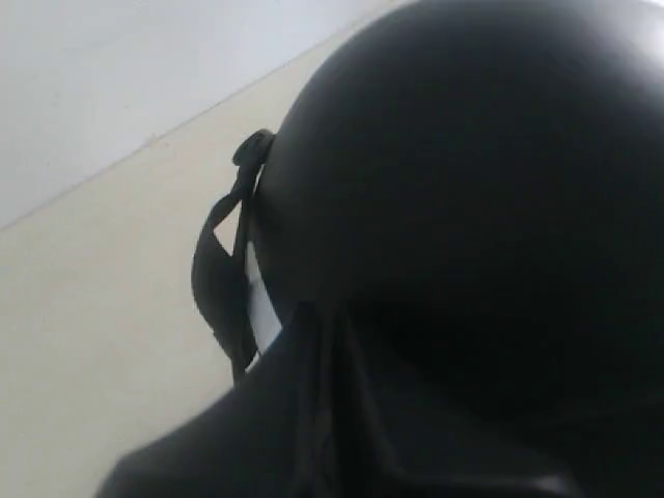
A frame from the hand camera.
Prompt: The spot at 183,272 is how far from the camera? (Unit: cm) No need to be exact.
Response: approx. 52 cm

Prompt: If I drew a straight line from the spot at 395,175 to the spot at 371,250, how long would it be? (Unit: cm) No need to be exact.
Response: approx. 2 cm

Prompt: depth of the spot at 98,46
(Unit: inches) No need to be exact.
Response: approx. 19 in

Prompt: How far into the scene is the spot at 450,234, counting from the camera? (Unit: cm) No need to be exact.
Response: approx. 11 cm

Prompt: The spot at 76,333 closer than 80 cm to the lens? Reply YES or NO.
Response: YES

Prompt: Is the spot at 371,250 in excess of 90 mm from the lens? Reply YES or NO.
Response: YES

